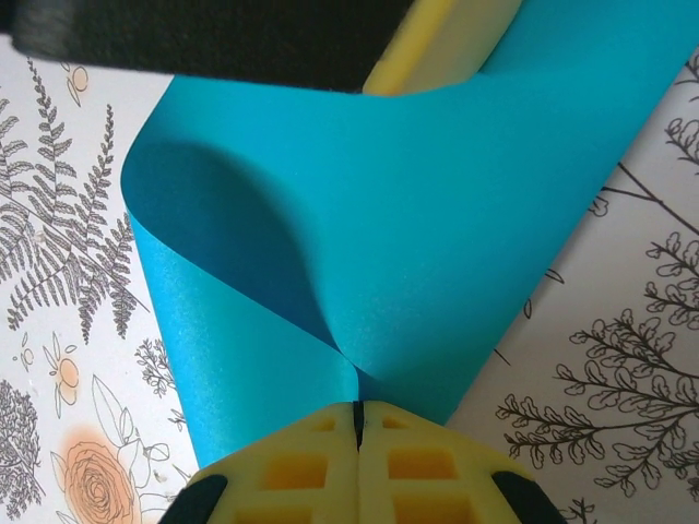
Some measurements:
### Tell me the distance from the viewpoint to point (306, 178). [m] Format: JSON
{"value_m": 0.09}

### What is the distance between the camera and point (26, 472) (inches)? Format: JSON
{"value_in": 7}

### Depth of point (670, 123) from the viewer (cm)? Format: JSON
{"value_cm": 7}

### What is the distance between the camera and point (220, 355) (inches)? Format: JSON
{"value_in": 4}

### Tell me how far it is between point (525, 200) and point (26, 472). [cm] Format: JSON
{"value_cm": 21}

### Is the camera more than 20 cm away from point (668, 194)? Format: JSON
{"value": false}

